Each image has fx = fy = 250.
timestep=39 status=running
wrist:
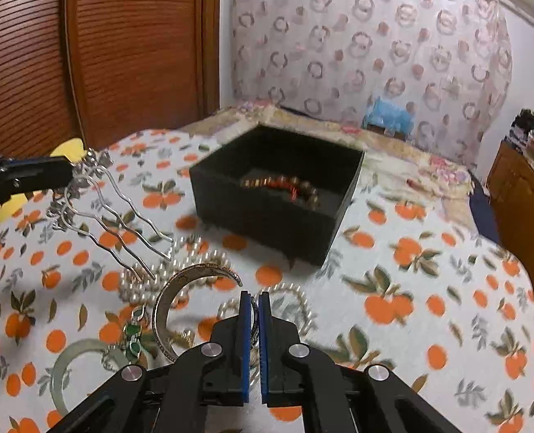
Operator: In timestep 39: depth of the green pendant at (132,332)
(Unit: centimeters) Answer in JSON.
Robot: {"estimate_cm": 14.3}
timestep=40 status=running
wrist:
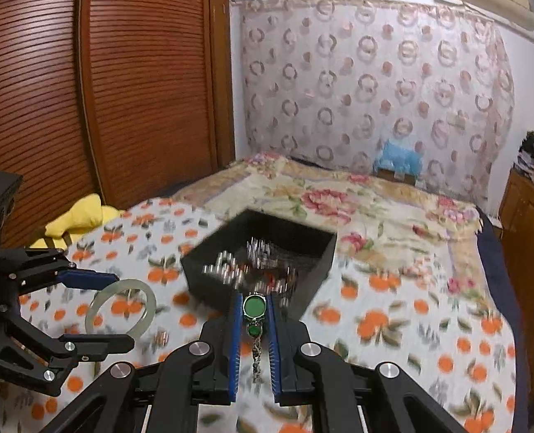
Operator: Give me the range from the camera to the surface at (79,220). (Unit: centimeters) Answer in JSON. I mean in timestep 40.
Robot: {"estimate_cm": 58.7}
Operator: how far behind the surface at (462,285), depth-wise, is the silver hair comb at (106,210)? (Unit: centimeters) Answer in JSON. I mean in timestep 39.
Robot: {"estimate_cm": 6.0}
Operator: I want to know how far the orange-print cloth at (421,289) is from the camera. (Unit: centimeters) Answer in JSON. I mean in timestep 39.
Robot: {"estimate_cm": 18.9}
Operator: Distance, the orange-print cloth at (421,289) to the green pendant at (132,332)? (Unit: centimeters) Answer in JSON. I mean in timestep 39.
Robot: {"estimate_cm": 23.4}
